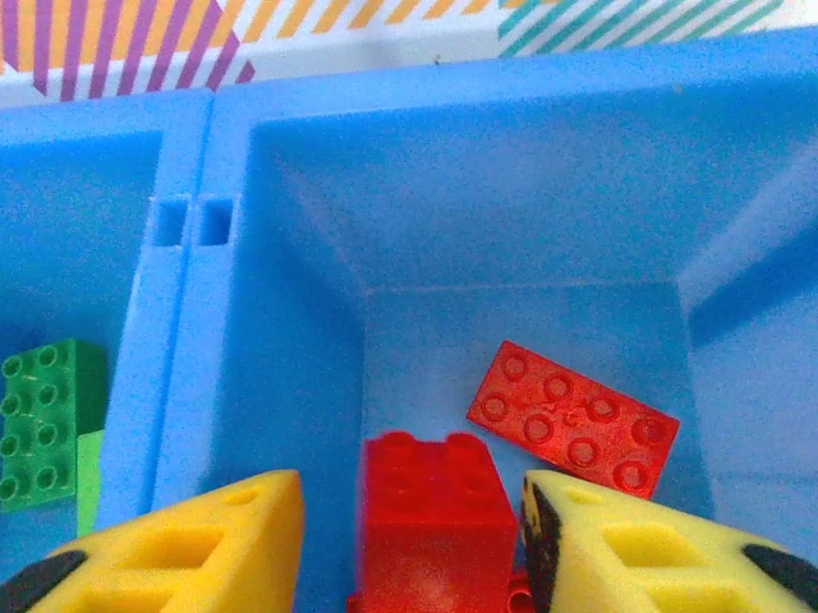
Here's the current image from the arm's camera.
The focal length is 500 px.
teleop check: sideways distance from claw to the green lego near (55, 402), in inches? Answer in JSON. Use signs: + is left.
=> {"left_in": 5.5}
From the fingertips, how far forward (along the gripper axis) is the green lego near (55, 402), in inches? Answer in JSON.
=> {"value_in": 3.6}
